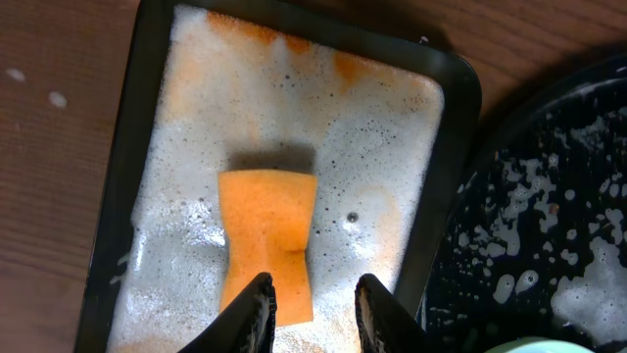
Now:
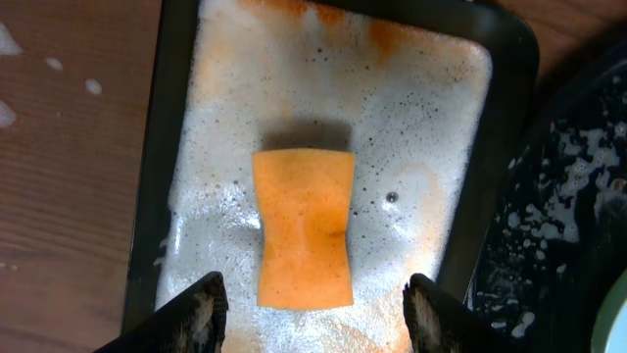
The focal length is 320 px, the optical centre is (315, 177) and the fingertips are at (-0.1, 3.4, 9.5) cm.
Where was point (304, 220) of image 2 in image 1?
[267, 238]
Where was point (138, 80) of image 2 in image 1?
[106, 96]
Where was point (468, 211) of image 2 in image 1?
[422, 231]
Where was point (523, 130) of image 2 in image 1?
[468, 160]
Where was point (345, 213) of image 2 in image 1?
[306, 232]
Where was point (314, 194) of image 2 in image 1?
[278, 214]
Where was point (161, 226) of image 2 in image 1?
[122, 241]
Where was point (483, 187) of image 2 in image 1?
[435, 210]
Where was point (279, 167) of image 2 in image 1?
[245, 186]
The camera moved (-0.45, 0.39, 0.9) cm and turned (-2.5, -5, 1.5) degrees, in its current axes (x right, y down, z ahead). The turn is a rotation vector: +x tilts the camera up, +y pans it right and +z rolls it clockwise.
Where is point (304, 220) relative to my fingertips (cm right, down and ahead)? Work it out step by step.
Same point in image 1: (267, 238)
Lens distortion: small
Corrected for the turn = (267, 238) rotated by (2.5, 5, -1.5) degrees = (297, 224)
Disparity in x = 297 − 304 = -7 px, too small to triangulate
Depth ≈ 17.2 cm
Right of the camera = (x − centre x) × depth / focal length = (304 − 315) × 17.2 / 320 = -0.6 cm
Down from the camera = (y − centre y) × depth / focal length = (220 − 177) × 17.2 / 320 = 2.3 cm
Offset = (right, down, depth) − fingertips = (-0.6, 2.3, 17.2) − (-0.1, 3.4, 9.5) = (-0.5, -1.1, 7.7) cm
Between the fingers? no
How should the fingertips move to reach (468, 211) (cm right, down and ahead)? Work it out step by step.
Same point in image 1: (422, 231)
Lens distortion: small, but the parallax is too slight for a reliable depth
Depth ≈ 18.6 cm
Right of the camera = (x − centre x) × depth / focal length = (468 − 315) × 18.6 / 320 = 8.9 cm
Down from the camera = (y − centre y) × depth / focal length = (211 − 177) × 18.6 / 320 = 2.0 cm
Offset = (right, down, depth) − fingertips = (8.9, 2.0, 18.6) − (-0.1, 3.4, 9.5) = (9.0, -1.4, 9.1) cm
Between the fingers? no
